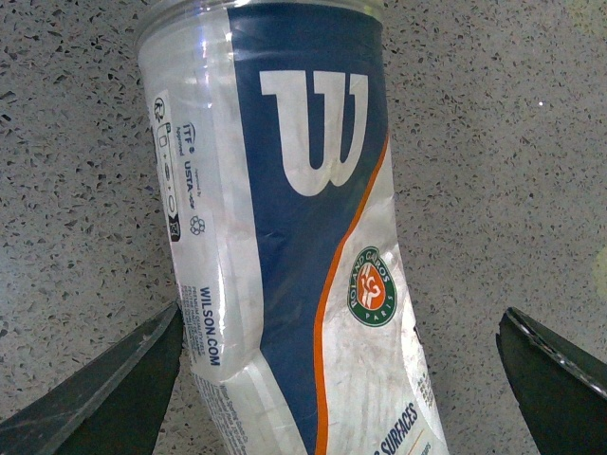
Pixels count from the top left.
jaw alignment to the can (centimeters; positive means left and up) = +2, +6
